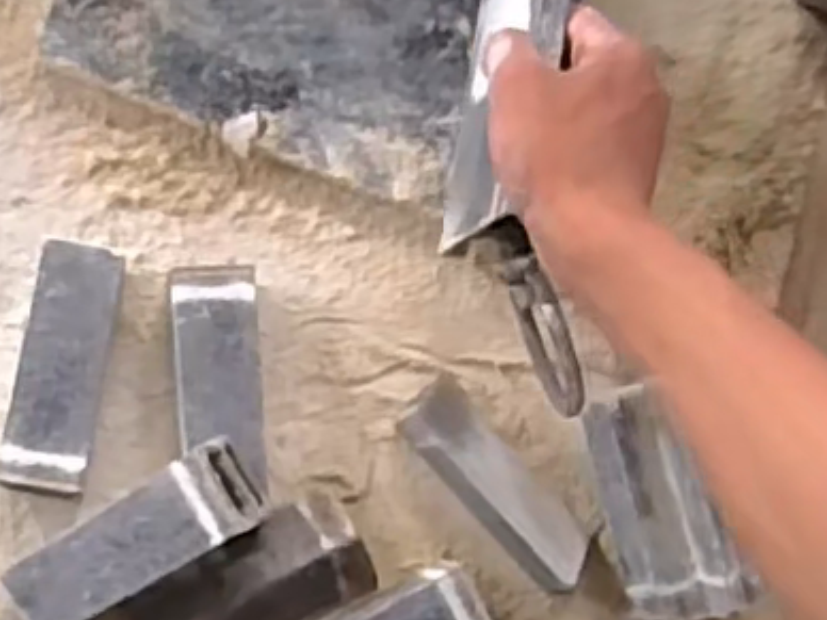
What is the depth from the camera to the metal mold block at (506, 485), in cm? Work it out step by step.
Opposite edges: (418, 396), (579, 582)
Real size across the view ≈ 12.2 cm
Size in the image = √((579 - 418)² + (582 - 396)²) = 246 px
Focal length ≈ 1240 px
Distance from the camera = focal length · real size / size in the image = 1240 · 12.2 / 246 = 61.5 cm
